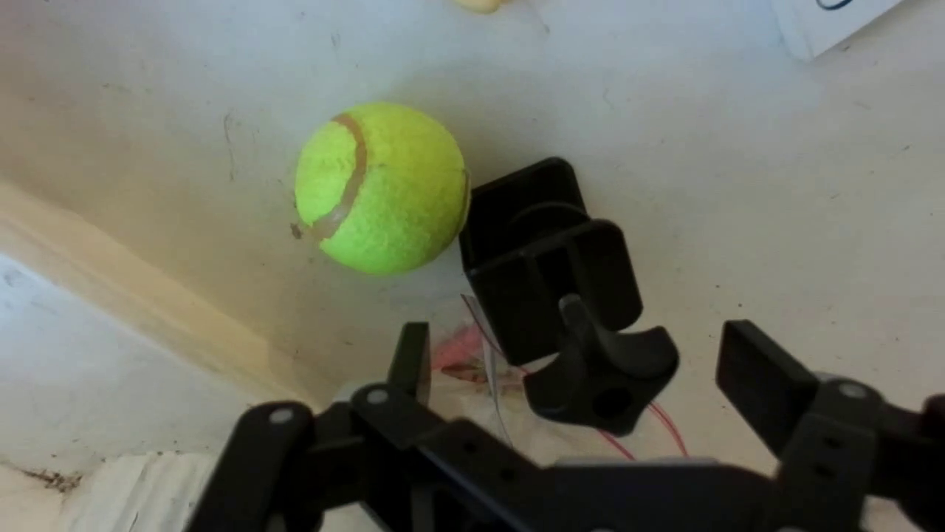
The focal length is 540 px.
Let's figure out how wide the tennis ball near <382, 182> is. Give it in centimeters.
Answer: 5.8 cm.
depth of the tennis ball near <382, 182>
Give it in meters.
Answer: 0.170 m.
